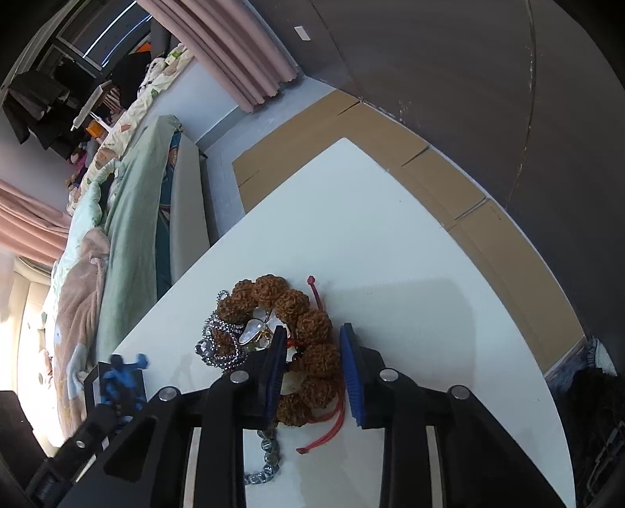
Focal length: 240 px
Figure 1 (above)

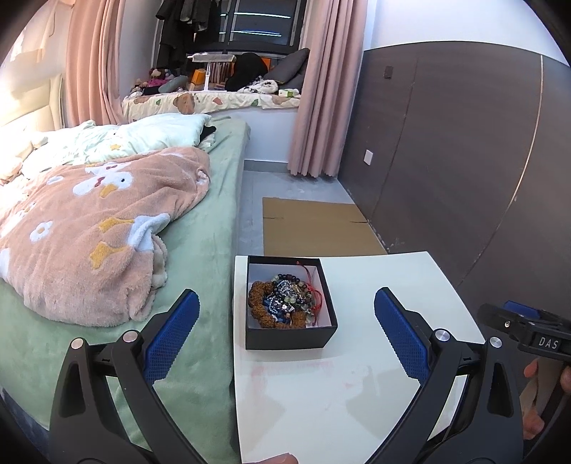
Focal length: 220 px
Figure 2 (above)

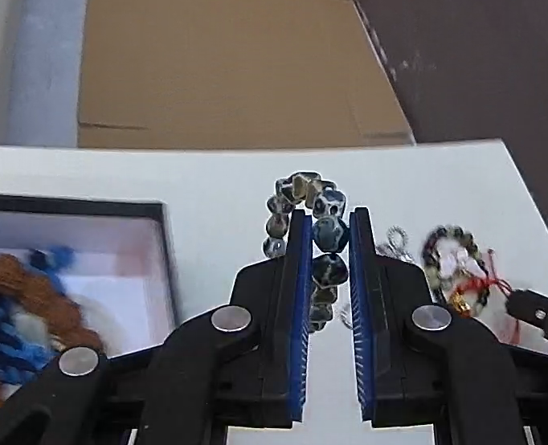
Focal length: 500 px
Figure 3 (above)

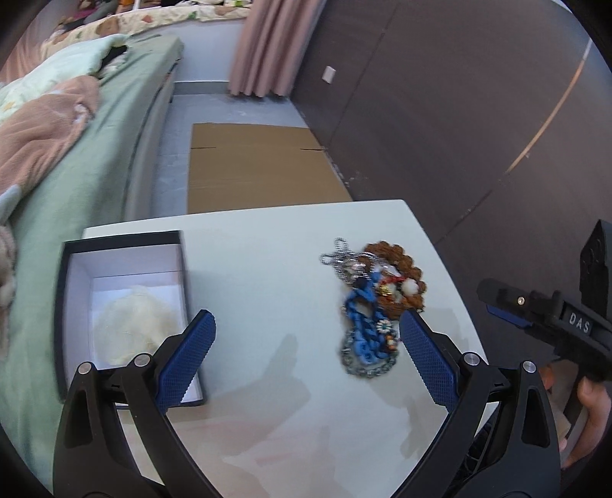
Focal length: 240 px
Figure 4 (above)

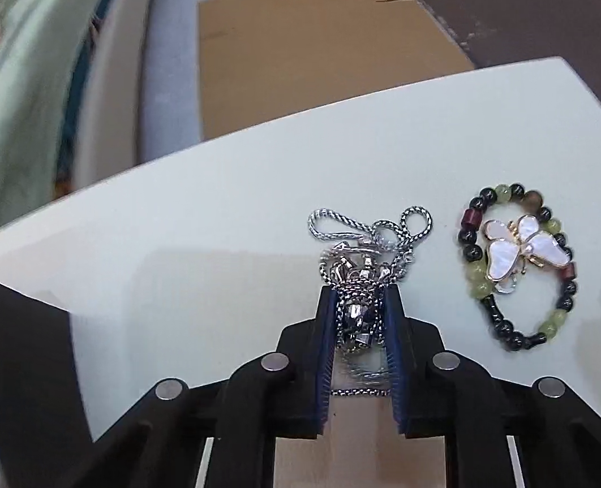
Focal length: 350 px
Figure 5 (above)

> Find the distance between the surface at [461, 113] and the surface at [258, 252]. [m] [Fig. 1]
Close to 0.582 metres.
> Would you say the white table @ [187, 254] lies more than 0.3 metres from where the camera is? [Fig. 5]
no
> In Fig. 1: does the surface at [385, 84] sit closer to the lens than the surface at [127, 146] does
yes
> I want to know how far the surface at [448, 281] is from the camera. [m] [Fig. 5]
Roughly 0.134 metres from the viewpoint.
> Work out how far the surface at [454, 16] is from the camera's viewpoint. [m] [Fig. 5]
Roughly 0.721 metres from the viewpoint.
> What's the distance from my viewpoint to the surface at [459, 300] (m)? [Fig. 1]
Roughly 0.105 metres from the viewpoint.
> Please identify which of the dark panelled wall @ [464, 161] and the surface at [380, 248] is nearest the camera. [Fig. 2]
Closer: the dark panelled wall @ [464, 161]
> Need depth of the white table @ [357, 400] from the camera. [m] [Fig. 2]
Close to 0.202 metres.
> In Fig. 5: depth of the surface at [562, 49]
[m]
0.432 metres or so.
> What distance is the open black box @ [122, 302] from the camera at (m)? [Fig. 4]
Looks like 0.149 metres.
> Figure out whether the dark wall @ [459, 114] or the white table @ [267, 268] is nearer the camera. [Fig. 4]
It looks like the white table is nearer.
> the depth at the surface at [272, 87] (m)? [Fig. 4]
Approximately 1.357 metres.
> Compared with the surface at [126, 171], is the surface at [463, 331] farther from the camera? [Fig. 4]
no
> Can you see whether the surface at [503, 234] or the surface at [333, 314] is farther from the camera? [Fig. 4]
The surface at [503, 234] sits farther back.
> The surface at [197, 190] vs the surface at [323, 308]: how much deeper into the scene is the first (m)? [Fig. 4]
Roughly 0.592 metres.
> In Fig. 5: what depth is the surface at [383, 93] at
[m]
The surface at [383, 93] sits about 0.169 metres away.
